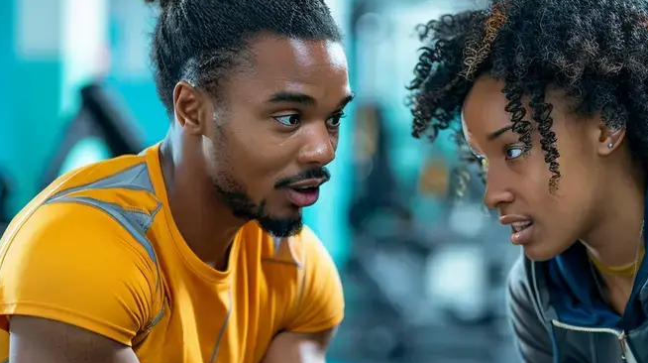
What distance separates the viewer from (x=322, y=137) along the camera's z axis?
1.47 metres

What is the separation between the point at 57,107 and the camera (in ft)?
17.9

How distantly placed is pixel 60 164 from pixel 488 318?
3057 mm

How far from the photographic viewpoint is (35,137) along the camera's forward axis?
18.1ft

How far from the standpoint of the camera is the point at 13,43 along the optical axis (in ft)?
18.4

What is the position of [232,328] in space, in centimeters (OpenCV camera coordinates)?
(-13, 20, 154)

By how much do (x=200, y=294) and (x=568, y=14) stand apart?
2.04 feet

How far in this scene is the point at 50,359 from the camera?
1299 millimetres

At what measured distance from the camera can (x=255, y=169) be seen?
1.46 m

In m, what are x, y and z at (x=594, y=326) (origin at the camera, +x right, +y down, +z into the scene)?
(0.39, 0.21, 1.59)

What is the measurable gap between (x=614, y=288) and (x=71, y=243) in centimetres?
80

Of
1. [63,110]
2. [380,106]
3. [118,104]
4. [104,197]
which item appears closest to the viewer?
[104,197]

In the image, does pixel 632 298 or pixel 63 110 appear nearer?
pixel 632 298

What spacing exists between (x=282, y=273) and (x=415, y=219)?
16.3ft

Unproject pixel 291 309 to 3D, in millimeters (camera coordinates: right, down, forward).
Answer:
(-47, 189, 1644)

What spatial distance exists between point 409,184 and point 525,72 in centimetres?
612

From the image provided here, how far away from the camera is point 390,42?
791cm

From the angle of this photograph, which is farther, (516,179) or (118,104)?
(118,104)

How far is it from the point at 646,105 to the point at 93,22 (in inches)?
173

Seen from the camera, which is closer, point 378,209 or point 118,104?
point 118,104

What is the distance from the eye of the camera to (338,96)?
4.90 feet

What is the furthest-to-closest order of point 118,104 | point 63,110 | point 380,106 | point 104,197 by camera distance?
point 380,106 > point 63,110 > point 118,104 > point 104,197

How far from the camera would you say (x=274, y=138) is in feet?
4.77
